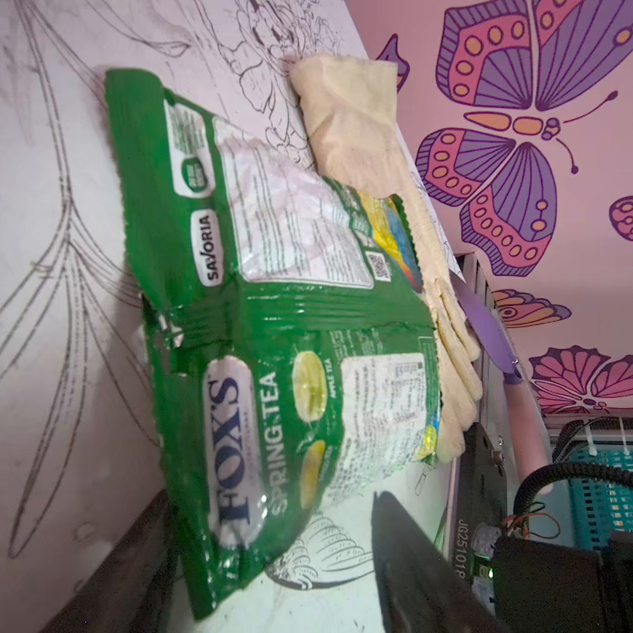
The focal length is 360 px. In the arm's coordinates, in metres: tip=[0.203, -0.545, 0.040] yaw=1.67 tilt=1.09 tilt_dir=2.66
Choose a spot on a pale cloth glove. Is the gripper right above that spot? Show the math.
Pale cloth glove: pixel (358, 125)
Where the gripper would land: (278, 510)
Offset right in the picture ≈ 0.081 m
Offset up in the picture ≈ 0.196 m
Picture right, in the arm's axes = (cos(yaw), sin(yaw)) = (cos(1.67), sin(1.67)) = (-0.099, 0.995)
Picture up, in the arm's axes = (-sin(yaw), cos(yaw)) = (-0.995, -0.099)
Move = offset right × picture right + offset up × picture up = 0.081 × (-0.099, 0.995) + 0.196 × (-0.995, -0.099) = (-0.203, 0.061) m
New position = tip + move = (0.203, -0.545) + (-0.203, 0.061) = (0.000, -0.484) m
Distance to move = √((-0.203)² + 0.061²) = 0.212 m
Lined up (within 0.02 m)? 0.212 ≥ 0.02, so no
